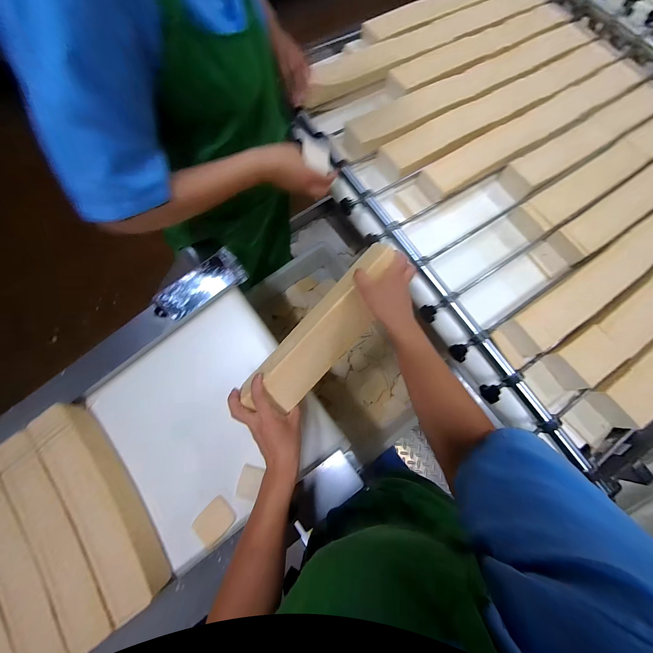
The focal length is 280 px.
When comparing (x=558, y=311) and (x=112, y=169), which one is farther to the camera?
(x=558, y=311)

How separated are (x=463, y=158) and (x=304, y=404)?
2.113 ft

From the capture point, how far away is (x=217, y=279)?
613 millimetres

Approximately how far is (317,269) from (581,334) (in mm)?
792

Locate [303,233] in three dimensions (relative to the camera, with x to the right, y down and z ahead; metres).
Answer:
(-0.133, -0.543, 1.646)

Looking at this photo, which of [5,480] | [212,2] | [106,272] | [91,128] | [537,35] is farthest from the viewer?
[106,272]

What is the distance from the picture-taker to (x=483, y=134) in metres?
0.647

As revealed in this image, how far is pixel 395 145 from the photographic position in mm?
648

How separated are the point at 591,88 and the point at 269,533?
1.175 meters

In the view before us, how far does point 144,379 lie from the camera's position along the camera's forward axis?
584mm

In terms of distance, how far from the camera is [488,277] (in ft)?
1.994

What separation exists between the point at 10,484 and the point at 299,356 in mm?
589

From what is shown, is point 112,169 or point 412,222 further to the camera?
point 412,222

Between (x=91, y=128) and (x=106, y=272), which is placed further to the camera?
(x=106, y=272)

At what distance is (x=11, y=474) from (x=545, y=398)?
1.006 meters

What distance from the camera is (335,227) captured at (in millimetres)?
1712

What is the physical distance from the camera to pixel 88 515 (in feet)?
1.595

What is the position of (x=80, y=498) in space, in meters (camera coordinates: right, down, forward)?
(-0.427, 0.298, 0.491)

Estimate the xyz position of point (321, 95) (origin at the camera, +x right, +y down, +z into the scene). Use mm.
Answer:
(-12, -564, 690)

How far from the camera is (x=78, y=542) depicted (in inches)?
18.84

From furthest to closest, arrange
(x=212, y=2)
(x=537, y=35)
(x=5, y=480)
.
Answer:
(x=537, y=35) → (x=5, y=480) → (x=212, y=2)

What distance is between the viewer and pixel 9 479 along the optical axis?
1.704ft

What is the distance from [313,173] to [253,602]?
2.075 feet
